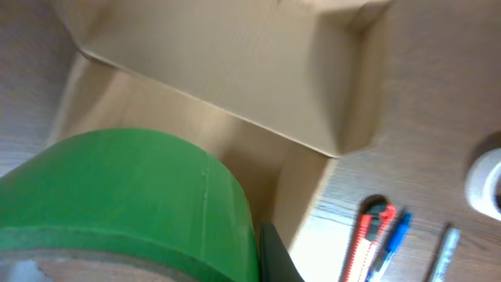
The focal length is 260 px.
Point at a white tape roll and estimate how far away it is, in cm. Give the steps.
Position in the image: (484, 173)
Endpoints: (483, 154), (483, 213)
Size in the image = 213 - 154 = 59 px
Physical size ≈ 7.5 cm
Depth = focal length · physical size / size in the image = 260 · 7.5 / 59 = 33.1 cm
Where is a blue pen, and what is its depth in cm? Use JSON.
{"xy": [383, 259], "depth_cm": 32.2}
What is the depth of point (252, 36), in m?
0.21
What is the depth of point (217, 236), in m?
0.06
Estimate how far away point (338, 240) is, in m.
0.31
